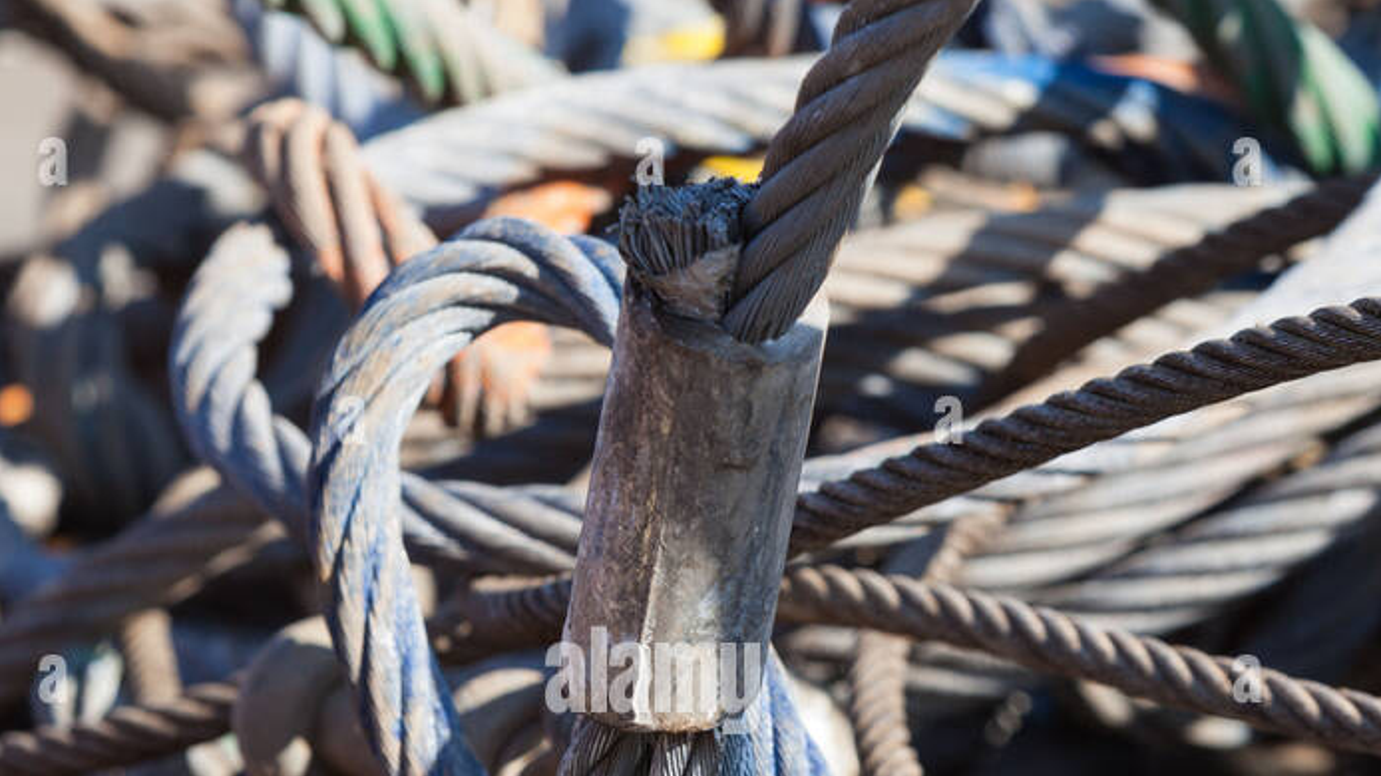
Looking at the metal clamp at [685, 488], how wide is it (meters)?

0.050 m wide.

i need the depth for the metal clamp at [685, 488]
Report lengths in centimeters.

Looks like 96.6 cm.

